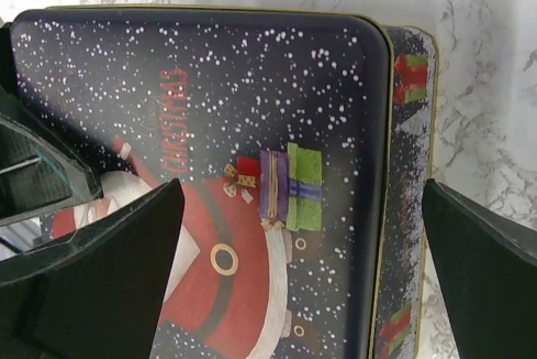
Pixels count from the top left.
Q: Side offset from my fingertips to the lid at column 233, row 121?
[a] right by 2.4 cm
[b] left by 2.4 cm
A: [b] left by 2.4 cm
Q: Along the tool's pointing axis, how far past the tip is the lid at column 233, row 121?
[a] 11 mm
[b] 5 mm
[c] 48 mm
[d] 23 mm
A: [d] 23 mm
